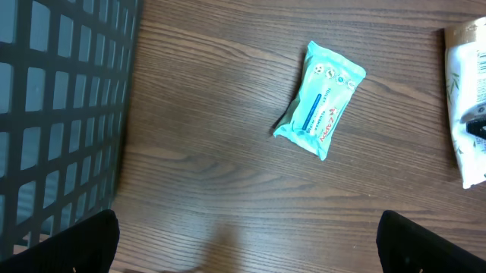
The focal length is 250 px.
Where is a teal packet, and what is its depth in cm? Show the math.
Location: (332, 76)
Edges: (296, 144), (339, 54)
Size in the image = √((339 − 296)² + (144 − 54)²) = 100 px
Actual size ≈ 12.4 cm
Distance = focal length × actual size ÷ size in the image = 250 × 12.4 ÷ 100 = 31.0 cm
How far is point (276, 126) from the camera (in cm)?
34.1
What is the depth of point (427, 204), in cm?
36.0
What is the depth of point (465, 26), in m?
0.310
